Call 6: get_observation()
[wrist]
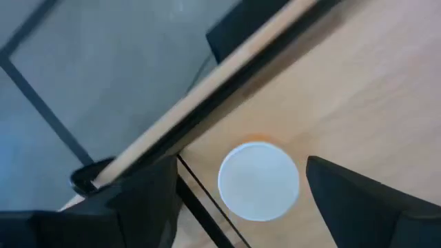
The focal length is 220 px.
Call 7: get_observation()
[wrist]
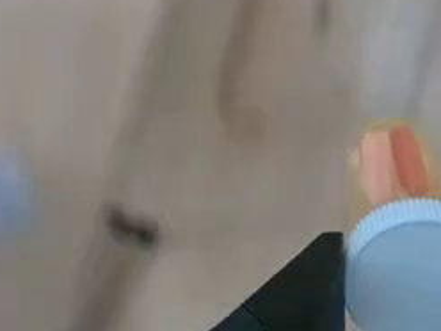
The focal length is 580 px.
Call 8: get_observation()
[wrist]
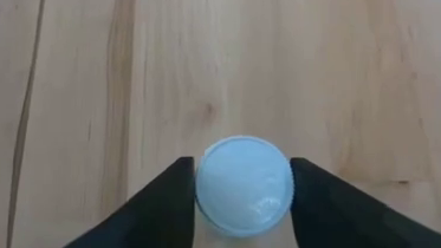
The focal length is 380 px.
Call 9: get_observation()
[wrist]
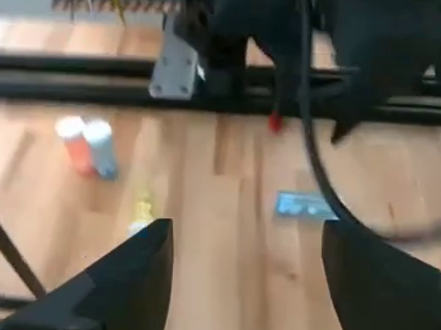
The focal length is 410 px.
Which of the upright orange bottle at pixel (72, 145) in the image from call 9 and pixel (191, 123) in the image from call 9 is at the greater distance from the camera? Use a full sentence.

Measured from the camera, the farther of the upright orange bottle at pixel (72, 145) in the image from call 9 and pixel (191, 123) in the image from call 9 is pixel (191, 123) in the image from call 9.

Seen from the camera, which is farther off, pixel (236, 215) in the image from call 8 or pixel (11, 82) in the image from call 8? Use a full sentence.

In terms of distance to the camera, between pixel (236, 215) in the image from call 8 and pixel (11, 82) in the image from call 8 the larger belongs to pixel (11, 82) in the image from call 8.

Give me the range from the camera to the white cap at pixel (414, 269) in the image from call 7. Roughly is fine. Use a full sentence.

The distance from the camera to the white cap at pixel (414, 269) in the image from call 7 is 4 in.

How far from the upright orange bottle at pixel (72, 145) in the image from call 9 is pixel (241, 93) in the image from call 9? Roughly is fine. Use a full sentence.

The Euclidean distance from pixel (241, 93) in the image from call 9 to the upright orange bottle at pixel (72, 145) in the image from call 9 measures 8 in.

